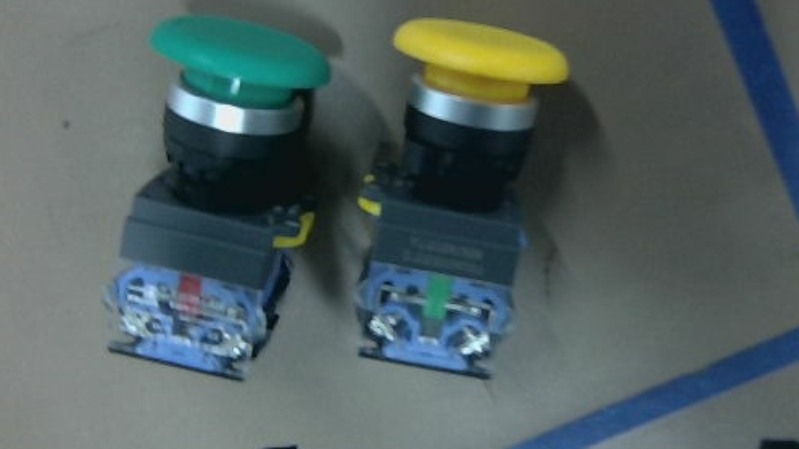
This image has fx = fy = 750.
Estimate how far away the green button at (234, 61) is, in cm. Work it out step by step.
Actual size ~ 4.2 cm
Edges: (152, 41), (324, 84)
Apparent size = sqrt((324 - 152)**2 + (84 - 41)**2) = 177 px
Depth = focal length * actual size / apparent size = 750 * 4.2 / 177 = 17.8 cm
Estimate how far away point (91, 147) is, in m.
0.214
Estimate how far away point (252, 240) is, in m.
0.189
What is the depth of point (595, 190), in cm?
21.3
